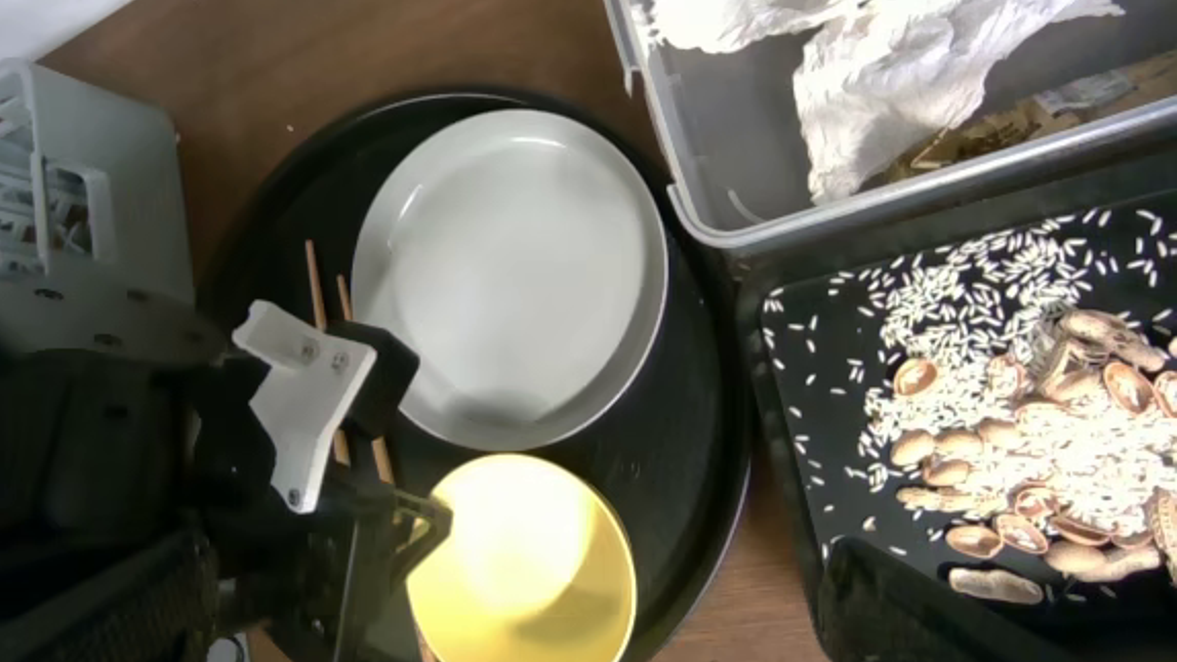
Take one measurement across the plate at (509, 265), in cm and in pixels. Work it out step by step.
Real size ≈ 19.0 cm
Edges: (439, 132), (589, 424)
Apparent size = √((589 - 439)² + (424 - 132)²) = 328 px
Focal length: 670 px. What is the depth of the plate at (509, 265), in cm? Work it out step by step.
Distance = focal length × real size / apparent size = 670 × 19.0 / 328 = 38.8 cm
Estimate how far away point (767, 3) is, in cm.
32.2
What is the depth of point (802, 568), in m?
0.320
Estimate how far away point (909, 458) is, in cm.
30.7
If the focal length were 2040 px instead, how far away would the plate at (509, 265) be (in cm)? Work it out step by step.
Distance = focal length × real size / apparent size = 2040 × 19.0 / 328 = 118.2 cm
